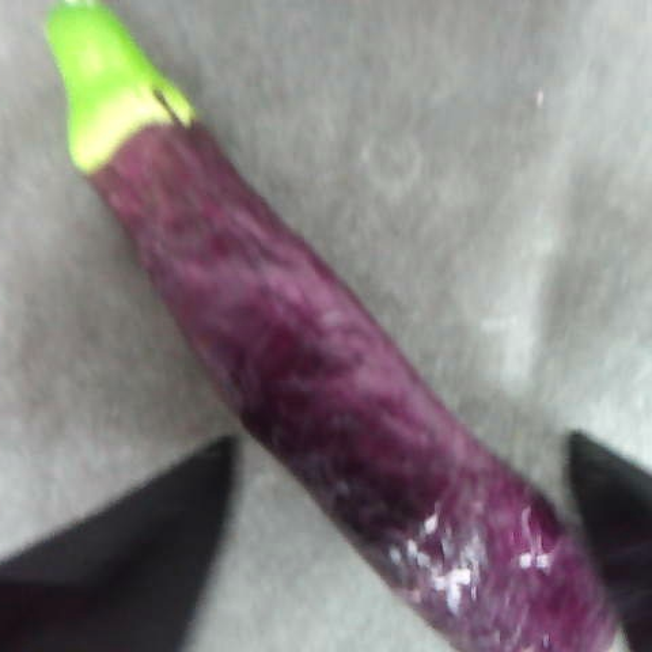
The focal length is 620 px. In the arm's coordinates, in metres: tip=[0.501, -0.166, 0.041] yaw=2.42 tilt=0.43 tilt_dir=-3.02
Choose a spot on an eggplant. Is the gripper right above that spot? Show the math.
Eggplant: pixel (352, 409)
Spot straight below the gripper: (401, 451)
Error right in the picture ≈ -0.013 m
Error up in the picture ≈ 0.012 m
Picture right, in the arm's axes = (cos(yaw), sin(yaw)) = (cos(2.42), sin(2.42)) = (-0.751, 0.661)
Picture up, in the arm's axes = (-sin(yaw), cos(yaw)) = (-0.661, -0.751)
Move = error right × picture right + error up × picture up = -0.013 × (-0.751, 0.661) + 0.012 × (-0.661, -0.751) = (0.002, -0.018) m
Target = tip + move = (0.501, -0.166) + (0.002, -0.018) = (0.503, -0.184) m
Distance to move = √(0.002² + (-0.018)²) = 0.018 m
Lined up (within 0.02 m)? 0.018 < 0.02, so yes
